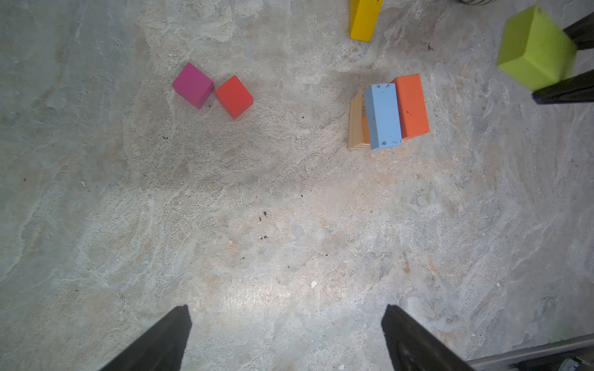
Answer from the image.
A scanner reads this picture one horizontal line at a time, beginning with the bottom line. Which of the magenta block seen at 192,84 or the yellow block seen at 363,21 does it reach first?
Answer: the magenta block
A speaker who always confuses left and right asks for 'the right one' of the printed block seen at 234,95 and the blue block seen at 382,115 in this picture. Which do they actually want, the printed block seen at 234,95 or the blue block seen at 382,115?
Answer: the printed block
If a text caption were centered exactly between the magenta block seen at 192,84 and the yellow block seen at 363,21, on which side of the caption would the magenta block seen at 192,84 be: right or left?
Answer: left
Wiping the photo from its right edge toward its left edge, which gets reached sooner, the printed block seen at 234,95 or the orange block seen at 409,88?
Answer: the orange block
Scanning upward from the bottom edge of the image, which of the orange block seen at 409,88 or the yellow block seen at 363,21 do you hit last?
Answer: the yellow block
